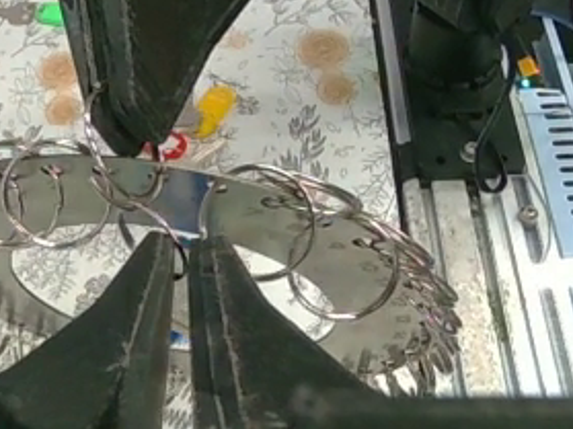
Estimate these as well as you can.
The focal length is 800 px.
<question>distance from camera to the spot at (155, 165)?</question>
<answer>Relative to the camera, the spot at (155, 165) sits at a depth of 15.2 centimeters.</answer>
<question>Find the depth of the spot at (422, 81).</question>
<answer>Looking through the camera, the spot at (422, 81) is about 57.2 centimeters away.</answer>
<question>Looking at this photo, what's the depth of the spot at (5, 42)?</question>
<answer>The depth of the spot at (5, 42) is 62.0 centimeters.</answer>
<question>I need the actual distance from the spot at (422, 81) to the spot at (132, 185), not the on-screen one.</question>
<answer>Between the spot at (422, 81) and the spot at (132, 185), the distance is 44.4 centimeters.</answer>
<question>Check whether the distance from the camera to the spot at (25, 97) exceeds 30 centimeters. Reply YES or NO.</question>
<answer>YES</answer>
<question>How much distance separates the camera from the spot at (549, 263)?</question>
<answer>The z-distance from the camera to the spot at (549, 263) is 51.3 centimeters.</answer>
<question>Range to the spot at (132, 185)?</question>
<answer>The estimated depth of the spot at (132, 185) from the camera is 15.5 centimeters.</answer>
